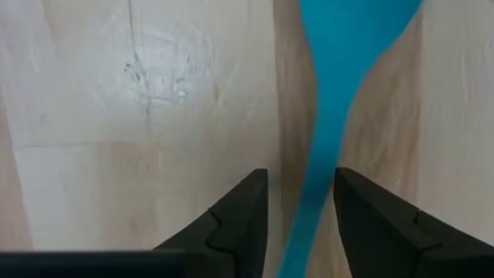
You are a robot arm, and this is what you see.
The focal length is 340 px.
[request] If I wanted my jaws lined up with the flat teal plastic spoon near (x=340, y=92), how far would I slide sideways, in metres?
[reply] 0.010 metres right
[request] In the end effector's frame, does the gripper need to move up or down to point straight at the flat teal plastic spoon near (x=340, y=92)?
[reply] up
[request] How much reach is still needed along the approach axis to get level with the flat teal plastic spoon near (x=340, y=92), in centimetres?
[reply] 0.6 centimetres
